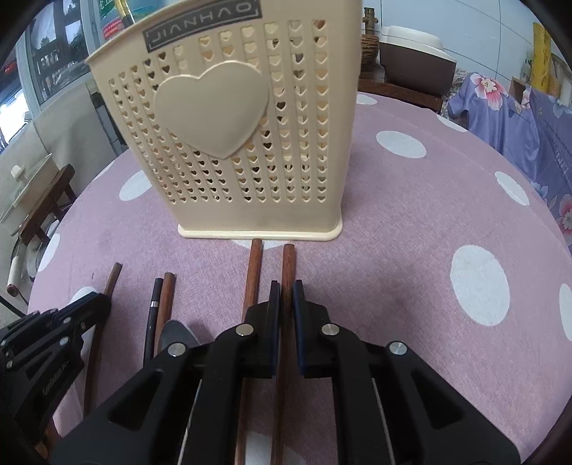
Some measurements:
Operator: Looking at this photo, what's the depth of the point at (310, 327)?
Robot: 3.2 in
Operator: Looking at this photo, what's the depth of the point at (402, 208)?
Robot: 6.6 in
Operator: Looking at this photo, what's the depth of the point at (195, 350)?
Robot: 2.7 in
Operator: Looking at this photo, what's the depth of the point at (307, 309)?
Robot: 3.6 in
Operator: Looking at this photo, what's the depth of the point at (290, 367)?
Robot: 4.1 in
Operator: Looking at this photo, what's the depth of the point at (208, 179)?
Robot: 4.8 in
